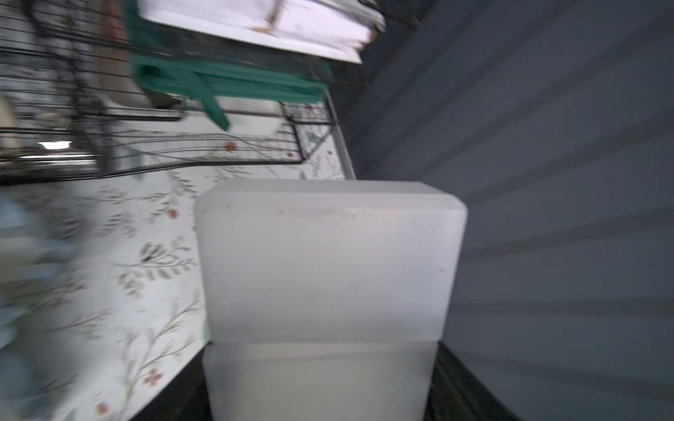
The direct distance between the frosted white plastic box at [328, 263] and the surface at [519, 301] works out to 26.1 cm.
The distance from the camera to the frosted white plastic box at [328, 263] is 5.8 cm.
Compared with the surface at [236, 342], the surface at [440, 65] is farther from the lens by 20.2 cm.
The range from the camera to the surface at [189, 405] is 5.3 cm.
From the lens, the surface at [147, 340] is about 20.5 cm away.
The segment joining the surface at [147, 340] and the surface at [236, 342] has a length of 21.0 cm.
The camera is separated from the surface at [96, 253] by 20.7 cm.
